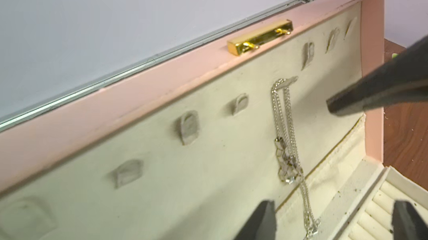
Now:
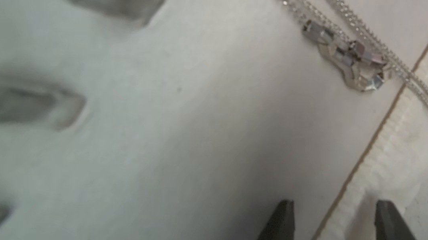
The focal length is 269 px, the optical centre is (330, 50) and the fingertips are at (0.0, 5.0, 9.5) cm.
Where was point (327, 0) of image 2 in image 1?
[288, 131]
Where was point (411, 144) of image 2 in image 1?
[291, 224]
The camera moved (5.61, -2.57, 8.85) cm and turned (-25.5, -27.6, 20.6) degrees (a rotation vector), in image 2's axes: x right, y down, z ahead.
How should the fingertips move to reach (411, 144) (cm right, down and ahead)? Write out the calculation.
Match in image 1: (291, 224)
Lens distortion: small, but non-square pixels can throw off triangulation
Estimated depth ~ 12.1 cm
Right of the camera ~ 3.7 cm
Down from the camera ~ 4.0 cm
Offset = (right, down, depth) - fingertips = (3.7, 4.0, 12.1) - (0.0, 5.0, 9.5) = (3.7, -1.0, 2.6) cm
If I closed now, would that point be between the fingertips? no
